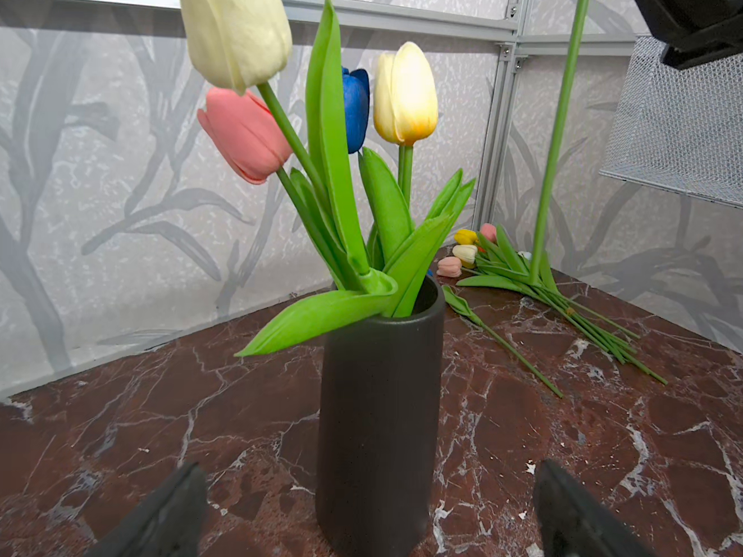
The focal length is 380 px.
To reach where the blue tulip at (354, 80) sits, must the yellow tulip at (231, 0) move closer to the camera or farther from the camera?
Farther
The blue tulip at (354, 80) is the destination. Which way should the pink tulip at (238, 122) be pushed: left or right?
Right
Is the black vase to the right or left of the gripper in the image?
Right
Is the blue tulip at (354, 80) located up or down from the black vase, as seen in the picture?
Up
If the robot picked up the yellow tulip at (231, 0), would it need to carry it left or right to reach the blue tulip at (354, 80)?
Right
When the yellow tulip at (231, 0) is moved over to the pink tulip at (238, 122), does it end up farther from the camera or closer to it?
Farther
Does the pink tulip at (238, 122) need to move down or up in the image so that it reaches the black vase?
Down
